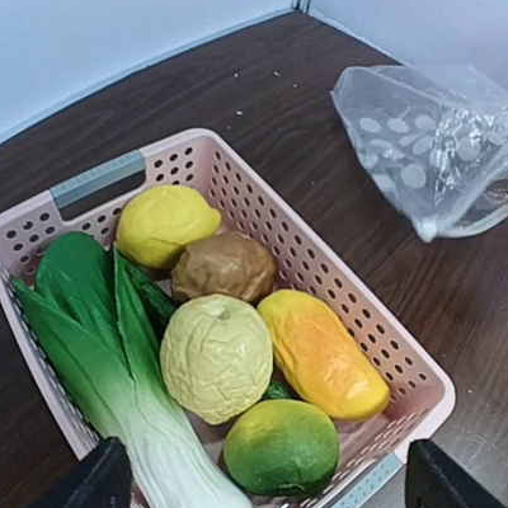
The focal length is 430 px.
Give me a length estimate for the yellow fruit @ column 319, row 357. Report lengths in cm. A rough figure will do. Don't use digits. eleven centimetres
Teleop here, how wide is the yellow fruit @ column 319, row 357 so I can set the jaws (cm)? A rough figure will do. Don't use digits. five centimetres
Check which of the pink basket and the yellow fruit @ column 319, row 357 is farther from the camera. the pink basket
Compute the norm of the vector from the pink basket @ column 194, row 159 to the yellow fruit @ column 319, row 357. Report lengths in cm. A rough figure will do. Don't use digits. twenty centimetres
